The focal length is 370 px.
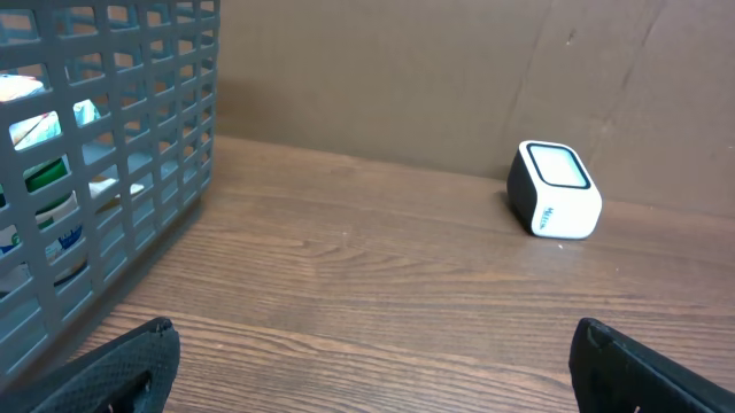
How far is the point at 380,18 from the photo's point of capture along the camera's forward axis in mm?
533

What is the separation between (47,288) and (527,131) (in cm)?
60.0

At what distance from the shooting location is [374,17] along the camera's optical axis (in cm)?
53.3

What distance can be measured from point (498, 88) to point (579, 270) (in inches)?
11.37

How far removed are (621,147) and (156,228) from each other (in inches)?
25.62

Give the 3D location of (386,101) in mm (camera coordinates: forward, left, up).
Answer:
(591, -28, 168)

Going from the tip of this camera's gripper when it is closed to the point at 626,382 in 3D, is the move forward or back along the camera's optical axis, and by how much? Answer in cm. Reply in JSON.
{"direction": "back", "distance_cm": 2.3}

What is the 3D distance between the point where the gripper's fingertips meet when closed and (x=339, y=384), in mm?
197

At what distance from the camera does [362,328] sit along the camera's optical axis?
1.034 feet

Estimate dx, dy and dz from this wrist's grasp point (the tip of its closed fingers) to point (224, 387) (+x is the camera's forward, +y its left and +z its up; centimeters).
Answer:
(15.9, 9.8, -8.9)

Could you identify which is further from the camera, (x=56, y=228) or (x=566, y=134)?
(x=566, y=134)

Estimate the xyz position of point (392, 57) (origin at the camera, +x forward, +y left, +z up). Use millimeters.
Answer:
(558, -35, 225)

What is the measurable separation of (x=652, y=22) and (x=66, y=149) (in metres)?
0.661

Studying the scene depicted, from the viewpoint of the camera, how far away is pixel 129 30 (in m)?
0.222

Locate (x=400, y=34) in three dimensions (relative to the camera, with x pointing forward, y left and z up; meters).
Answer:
(0.541, -0.046, 0.251)

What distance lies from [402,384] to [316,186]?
30.8cm

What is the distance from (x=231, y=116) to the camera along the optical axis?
0.630 m

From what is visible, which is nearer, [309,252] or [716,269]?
[309,252]

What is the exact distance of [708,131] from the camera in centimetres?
56.0

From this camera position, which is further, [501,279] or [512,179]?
[512,179]

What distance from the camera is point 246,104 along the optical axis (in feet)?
2.025

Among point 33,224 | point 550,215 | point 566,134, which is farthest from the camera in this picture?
point 566,134

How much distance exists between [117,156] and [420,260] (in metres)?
0.289

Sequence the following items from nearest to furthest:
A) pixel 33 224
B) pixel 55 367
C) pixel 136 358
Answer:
pixel 136 358
pixel 33 224
pixel 55 367

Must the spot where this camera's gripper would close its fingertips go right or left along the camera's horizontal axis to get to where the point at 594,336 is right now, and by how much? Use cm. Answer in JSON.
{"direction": "right", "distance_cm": 5.2}

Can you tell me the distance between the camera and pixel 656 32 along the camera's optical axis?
504 millimetres

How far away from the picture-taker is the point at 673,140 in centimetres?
57.2
